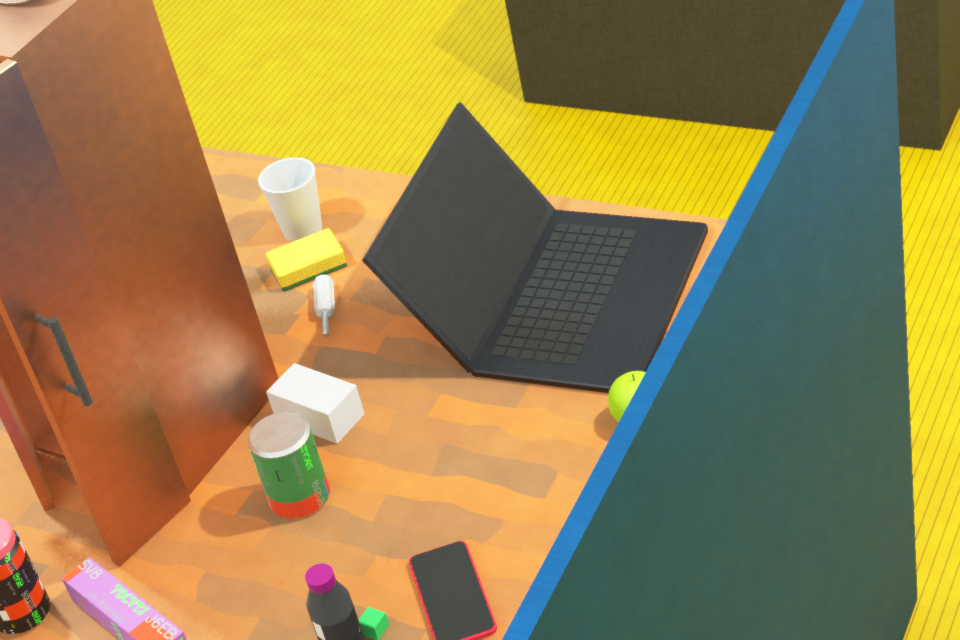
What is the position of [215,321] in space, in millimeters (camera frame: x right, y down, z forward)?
(-315, 2, 2254)

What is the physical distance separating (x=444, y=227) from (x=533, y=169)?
1.489 meters

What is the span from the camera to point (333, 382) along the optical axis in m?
2.313

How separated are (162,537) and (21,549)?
0.607ft

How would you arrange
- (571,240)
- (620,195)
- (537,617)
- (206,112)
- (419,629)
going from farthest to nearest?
(206,112) > (620,195) > (571,240) > (419,629) > (537,617)

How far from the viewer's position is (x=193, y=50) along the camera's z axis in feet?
14.613

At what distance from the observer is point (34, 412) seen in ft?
7.788

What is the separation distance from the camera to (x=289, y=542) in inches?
86.31

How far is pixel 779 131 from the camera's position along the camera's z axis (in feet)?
6.284

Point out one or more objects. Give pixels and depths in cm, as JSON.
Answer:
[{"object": "box", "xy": [317, 401], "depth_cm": 229.2}, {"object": "bottle", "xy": [331, 606], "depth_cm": 196.6}]

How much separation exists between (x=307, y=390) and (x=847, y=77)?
748 millimetres

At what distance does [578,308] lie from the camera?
2395 millimetres

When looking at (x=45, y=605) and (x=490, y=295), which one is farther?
(x=490, y=295)

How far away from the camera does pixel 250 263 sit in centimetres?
260.9

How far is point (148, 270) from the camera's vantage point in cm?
212.5

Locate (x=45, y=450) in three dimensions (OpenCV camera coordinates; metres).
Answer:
(-0.547, 0.164, 2.381)

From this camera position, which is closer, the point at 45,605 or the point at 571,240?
the point at 45,605

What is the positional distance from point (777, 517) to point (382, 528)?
1.484 ft
